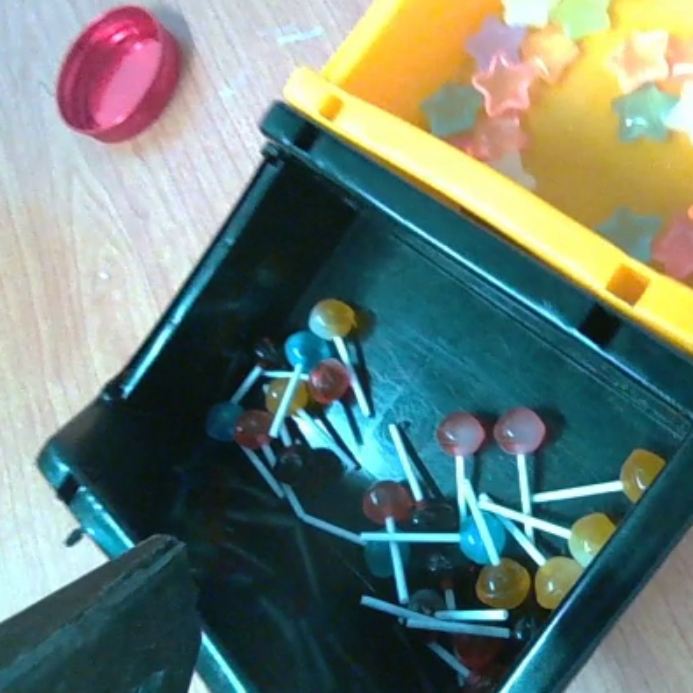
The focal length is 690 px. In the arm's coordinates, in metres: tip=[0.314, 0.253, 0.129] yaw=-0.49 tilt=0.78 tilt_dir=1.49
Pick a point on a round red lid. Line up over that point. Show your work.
Round red lid: at (120, 71)
Going straight down, the gripper lands at: (593, 555)
Gap right in the image: about -0.219 m
Gap up in the image: about 0.217 m
Image right, in the arm's axes = (cos(yaw), sin(yaw)) = (cos(-0.49), sin(-0.49)) = (0.882, -0.471)
Image up, in the arm's axes = (-sin(yaw), cos(yaw)) = (0.471, 0.882)
Move = gap right * image right + gap up * image up = -0.219 * (0.882, -0.471) + 0.217 * (0.471, 0.882) = (-0.091, 0.295) m
New position = tip + move = (0.314, 0.253) + (-0.091, 0.295) = (0.223, 0.548) m
Distance to move = sqrt((-0.091)^2 + 0.295^2) = 0.309 m
Lined up to begin with (within 0.02 m)? 0.309 >= 0.02, so no
